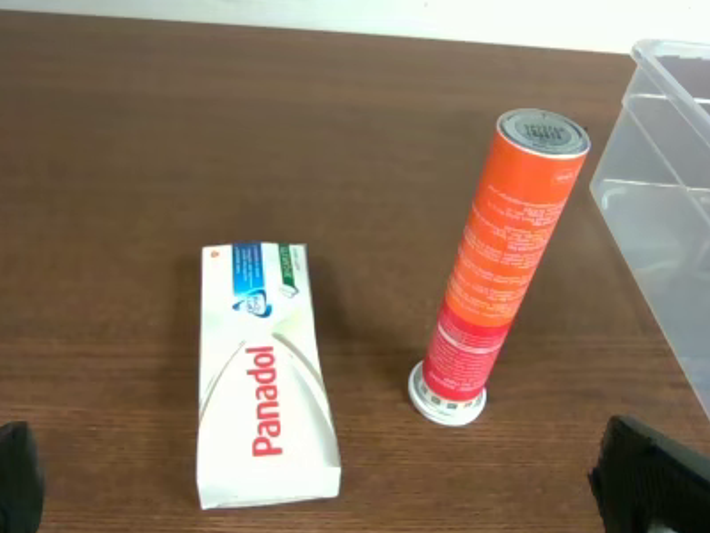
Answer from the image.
farther from lens, the white Panadol box or the white cap at pixel (451, 413): The white cap
Distance (the white Panadol box at pixel (265, 427), the white cap at pixel (451, 413)): 0.084 meters
the white Panadol box span across: 0.047 meters
